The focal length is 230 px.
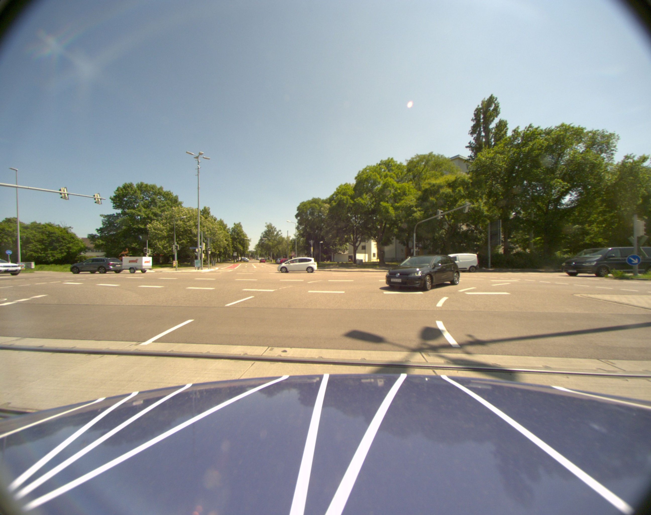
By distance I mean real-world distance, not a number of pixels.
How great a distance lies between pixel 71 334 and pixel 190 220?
1772 inches

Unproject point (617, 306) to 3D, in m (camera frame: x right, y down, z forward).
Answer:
(8.84, 1.40, 6.94)

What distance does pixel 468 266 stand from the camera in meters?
21.1

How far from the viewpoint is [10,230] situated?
1873 inches

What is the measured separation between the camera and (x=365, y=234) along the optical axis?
5110 centimetres

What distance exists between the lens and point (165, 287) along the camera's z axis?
11909 mm

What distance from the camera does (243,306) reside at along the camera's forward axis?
295 inches

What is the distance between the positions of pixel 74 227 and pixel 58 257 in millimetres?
19351

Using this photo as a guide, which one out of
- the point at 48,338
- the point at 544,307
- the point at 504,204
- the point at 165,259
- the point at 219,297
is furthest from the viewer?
the point at 165,259

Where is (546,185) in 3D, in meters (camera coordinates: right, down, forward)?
(21.18, -7.21, 22.07)

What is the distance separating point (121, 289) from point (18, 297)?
3.20 m

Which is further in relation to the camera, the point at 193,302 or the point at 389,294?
the point at 389,294

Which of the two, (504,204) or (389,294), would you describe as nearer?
(389,294)

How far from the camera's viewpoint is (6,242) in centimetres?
4693

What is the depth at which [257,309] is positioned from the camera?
698cm

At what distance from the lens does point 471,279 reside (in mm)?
15197

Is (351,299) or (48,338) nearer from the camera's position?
(48,338)

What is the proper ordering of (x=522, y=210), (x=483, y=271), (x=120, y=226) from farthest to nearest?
1. (x=120, y=226)
2. (x=522, y=210)
3. (x=483, y=271)

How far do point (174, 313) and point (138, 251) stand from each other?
61.6 meters

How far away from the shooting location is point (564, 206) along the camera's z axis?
27390 mm

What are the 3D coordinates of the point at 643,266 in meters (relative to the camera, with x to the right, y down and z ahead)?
(17.24, 0.34, 12.45)

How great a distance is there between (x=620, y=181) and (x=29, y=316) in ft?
142

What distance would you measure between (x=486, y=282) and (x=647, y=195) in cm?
2747
